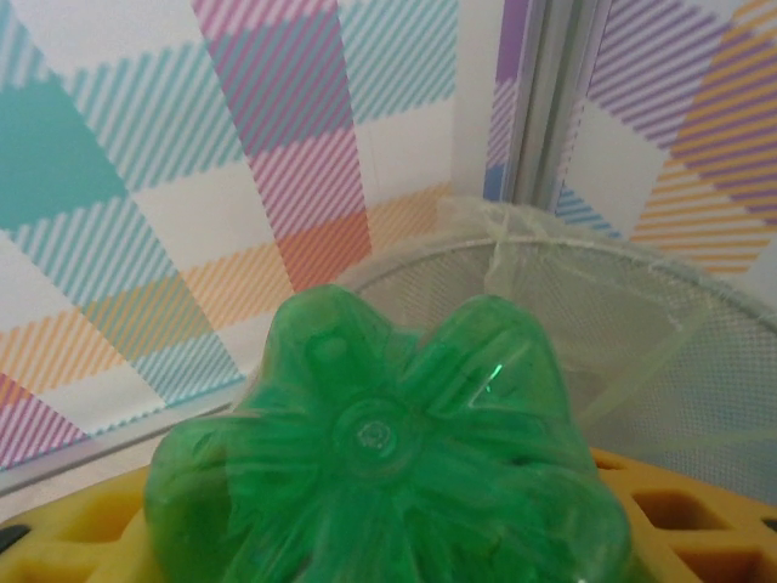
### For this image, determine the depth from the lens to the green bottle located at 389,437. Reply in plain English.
It's about 6.6cm away.

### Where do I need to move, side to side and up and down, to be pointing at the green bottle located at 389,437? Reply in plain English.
Adjust 0.1cm to the left and 2.5cm up.

